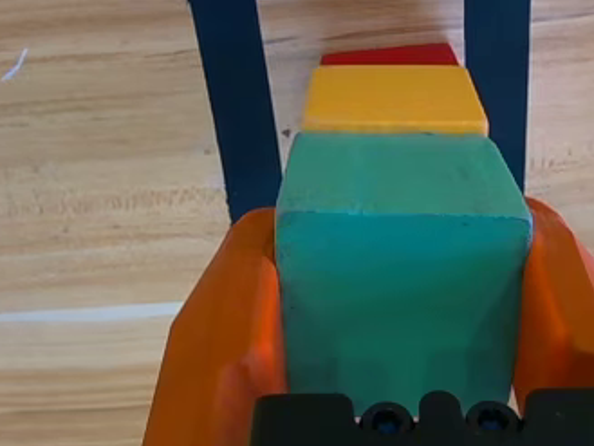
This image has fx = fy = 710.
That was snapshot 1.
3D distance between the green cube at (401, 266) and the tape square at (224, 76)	12.6 cm
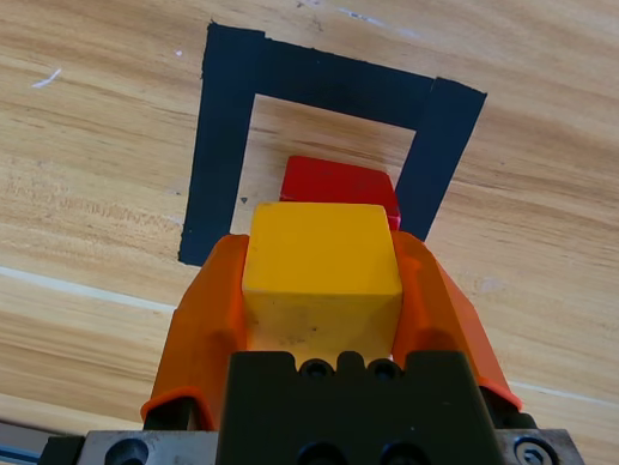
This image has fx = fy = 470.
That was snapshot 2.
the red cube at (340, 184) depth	16.9 cm
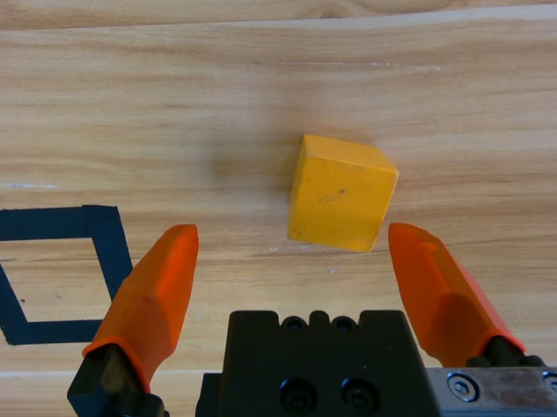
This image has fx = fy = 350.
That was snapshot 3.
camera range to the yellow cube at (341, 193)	14.5 cm
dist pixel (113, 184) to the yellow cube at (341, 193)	12.3 cm
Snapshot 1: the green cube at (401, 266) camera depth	11.9 cm
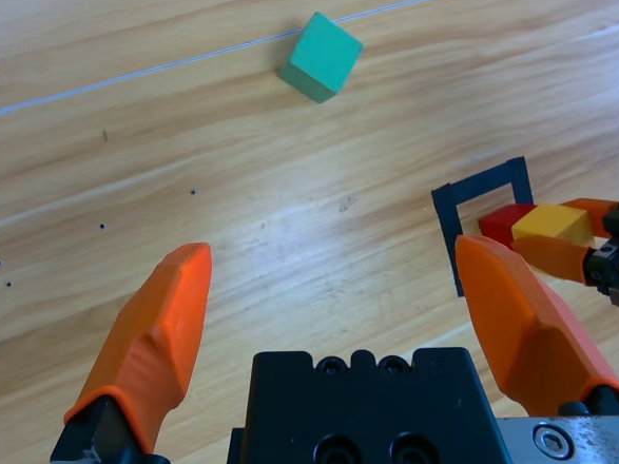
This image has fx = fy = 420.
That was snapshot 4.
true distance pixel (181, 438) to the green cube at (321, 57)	30.5 cm
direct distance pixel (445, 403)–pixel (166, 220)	27.0 cm
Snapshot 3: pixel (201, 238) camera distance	19.9 cm
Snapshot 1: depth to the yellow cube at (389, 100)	15.4 cm
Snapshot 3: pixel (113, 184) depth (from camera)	18.6 cm
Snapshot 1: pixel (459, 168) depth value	12.8 cm
